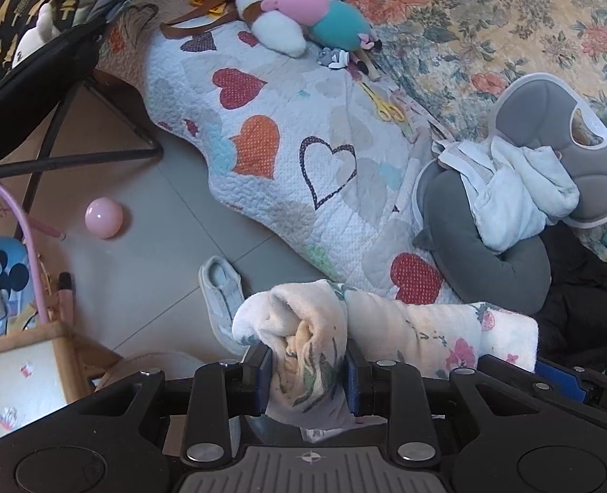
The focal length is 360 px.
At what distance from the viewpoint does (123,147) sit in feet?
3.050

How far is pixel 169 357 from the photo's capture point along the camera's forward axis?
61.6 cm

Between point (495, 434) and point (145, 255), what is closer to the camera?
point (495, 434)

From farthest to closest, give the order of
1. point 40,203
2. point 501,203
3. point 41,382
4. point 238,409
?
1. point 40,203
2. point 501,203
3. point 41,382
4. point 238,409

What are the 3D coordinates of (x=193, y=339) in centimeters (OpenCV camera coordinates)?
(-25.8, 21.5, 78.3)

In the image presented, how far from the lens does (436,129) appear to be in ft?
2.418

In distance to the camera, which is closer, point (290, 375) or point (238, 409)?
point (238, 409)

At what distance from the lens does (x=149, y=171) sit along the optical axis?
0.912m

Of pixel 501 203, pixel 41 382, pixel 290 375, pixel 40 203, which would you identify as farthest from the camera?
pixel 40 203

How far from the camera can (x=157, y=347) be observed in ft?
2.490

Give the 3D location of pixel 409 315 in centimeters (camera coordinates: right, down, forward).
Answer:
(4.7, 3.0, 15.0)

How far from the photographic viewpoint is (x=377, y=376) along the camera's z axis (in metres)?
0.100

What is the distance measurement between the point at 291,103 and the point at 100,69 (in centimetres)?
65.0

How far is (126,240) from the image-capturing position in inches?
32.73

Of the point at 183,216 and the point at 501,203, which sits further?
the point at 183,216

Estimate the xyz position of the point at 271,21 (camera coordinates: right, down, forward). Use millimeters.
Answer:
(-69, -465, 627)

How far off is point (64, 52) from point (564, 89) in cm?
90.3

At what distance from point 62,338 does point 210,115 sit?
446mm

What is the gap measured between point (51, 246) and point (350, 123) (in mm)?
801

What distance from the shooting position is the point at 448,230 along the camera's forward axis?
0.566 m

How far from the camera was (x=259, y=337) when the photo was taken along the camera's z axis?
131 millimetres

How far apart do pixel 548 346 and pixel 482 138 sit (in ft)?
1.572

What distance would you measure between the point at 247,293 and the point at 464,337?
74.2 cm
